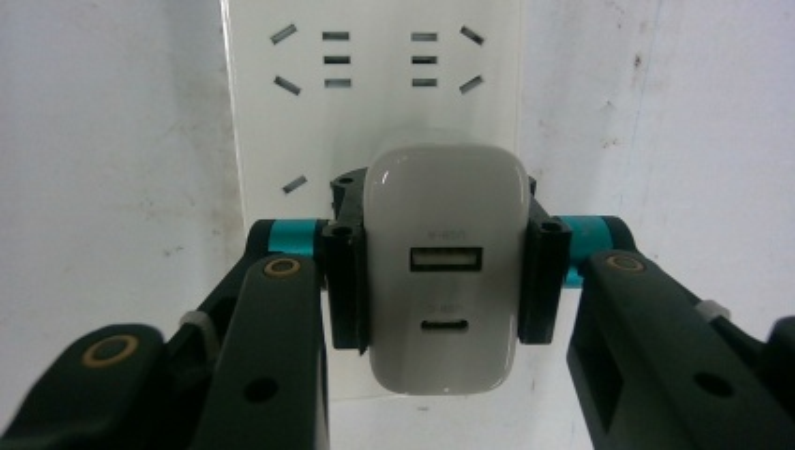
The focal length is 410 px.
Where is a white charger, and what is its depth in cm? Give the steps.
Location: (445, 192)
Endpoints: (368, 269), (520, 269)
Apparent size = 520 - 368 = 152 px
Actual size ~ 3.1 cm
Depth = focal length * actual size / apparent size = 410 * 3.1 / 152 = 8.4 cm
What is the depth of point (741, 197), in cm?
17.8
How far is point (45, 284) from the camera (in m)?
0.15
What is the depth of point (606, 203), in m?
0.17
